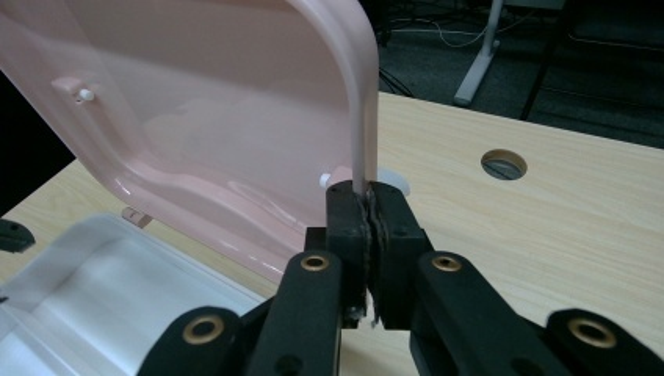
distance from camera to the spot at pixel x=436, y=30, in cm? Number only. 177
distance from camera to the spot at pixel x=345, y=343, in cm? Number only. 29
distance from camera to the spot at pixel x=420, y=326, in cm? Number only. 7
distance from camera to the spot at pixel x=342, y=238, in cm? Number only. 8
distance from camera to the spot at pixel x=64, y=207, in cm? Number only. 43
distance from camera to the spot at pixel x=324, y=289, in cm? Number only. 6
